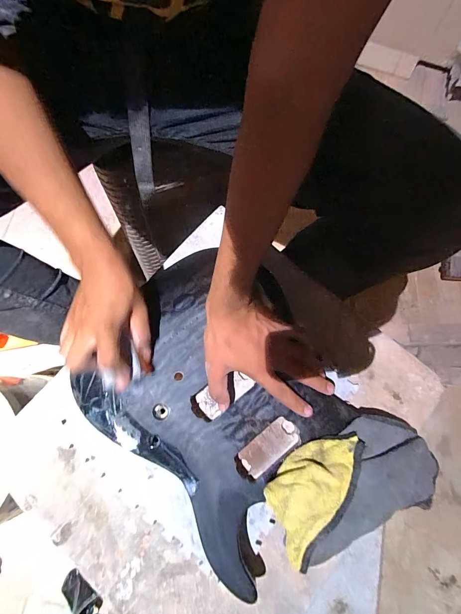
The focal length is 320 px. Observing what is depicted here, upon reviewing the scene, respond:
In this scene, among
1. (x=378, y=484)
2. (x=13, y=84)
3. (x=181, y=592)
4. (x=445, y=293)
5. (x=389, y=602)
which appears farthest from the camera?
(x=445, y=293)

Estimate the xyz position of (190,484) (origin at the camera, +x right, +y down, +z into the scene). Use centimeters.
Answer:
(-4.7, 21.2, 37.6)

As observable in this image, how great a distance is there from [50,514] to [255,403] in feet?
1.014

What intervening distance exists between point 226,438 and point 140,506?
15.4 centimetres

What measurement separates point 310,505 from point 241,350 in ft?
0.590

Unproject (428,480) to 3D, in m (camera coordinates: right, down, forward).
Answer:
(0.225, 0.197, 0.359)

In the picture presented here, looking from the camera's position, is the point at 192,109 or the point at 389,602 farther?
the point at 389,602

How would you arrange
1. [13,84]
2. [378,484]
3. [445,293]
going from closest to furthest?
[13,84] → [378,484] → [445,293]

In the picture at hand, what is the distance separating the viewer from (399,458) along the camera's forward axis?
1.157 ft

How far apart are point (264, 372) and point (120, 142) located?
1.289ft

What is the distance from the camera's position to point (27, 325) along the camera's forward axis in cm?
48.6

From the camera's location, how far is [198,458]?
1.245ft

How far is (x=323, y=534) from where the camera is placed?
1.121ft

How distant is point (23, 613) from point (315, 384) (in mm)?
906

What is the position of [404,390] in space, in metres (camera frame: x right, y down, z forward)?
(0.252, 0.121, 0.458)

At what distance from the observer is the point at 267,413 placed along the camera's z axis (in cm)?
39.0

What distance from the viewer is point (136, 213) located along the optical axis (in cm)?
59.4

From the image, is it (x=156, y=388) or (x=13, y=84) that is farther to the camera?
(x=156, y=388)

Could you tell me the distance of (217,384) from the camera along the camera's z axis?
0.379 meters

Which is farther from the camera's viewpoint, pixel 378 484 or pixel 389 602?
pixel 389 602

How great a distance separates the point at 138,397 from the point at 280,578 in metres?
0.288

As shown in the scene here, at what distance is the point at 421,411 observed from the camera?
0.453m

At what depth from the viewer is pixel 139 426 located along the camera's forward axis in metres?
0.391
